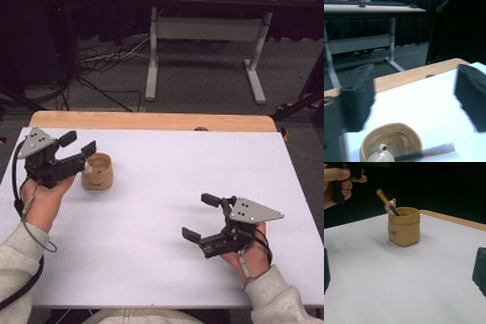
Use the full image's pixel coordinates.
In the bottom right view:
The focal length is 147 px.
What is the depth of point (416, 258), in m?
0.308
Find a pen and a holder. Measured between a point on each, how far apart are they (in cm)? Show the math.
Pen: at (388, 202), depth ≈ 34.3 cm
Holder: at (404, 226), depth ≈ 33.0 cm
Difference in the image plane ≈ 6.9 cm
Depth difference = 34.3 - 33.0 = 1.3 cm
Distance = √(difference in the image plane² + depth difference²) = √(6.9² + 1.3²) = 7.0 cm
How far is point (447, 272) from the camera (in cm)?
25.8
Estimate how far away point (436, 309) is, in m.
0.194
